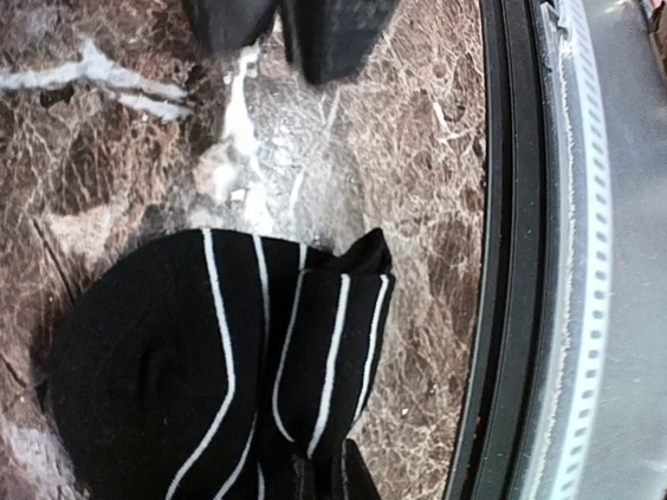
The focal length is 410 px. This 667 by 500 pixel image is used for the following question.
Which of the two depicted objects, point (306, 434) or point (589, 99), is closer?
point (306, 434)

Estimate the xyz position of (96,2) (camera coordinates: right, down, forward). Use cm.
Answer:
(-6.0, -6.3, 7.8)

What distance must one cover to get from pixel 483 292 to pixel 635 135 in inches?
9.63

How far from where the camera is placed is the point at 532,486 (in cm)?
15.7

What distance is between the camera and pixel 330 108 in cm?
11.2

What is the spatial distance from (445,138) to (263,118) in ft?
0.223

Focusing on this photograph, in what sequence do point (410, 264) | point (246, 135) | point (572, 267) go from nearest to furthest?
1. point (246, 135)
2. point (410, 264)
3. point (572, 267)

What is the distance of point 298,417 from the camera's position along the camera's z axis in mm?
86

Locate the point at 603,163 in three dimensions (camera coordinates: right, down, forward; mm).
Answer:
(164, -51, 206)

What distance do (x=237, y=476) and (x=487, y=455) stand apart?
0.345 feet

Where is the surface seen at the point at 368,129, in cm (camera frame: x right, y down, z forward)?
(1.1, -3.6, 11.9)

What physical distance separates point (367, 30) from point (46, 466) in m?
0.114

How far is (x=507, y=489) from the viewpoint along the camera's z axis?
0.497ft

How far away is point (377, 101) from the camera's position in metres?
0.122

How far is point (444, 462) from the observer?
13.0 centimetres

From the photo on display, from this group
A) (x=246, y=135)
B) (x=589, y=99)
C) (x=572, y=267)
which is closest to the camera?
(x=246, y=135)

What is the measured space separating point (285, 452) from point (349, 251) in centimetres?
5.1

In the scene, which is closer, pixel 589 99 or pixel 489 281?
pixel 489 281

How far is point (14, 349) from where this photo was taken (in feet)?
0.221

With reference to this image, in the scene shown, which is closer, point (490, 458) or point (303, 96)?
point (303, 96)

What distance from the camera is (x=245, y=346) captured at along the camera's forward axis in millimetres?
91

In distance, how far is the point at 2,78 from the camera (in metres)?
0.067

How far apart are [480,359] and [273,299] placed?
0.087m
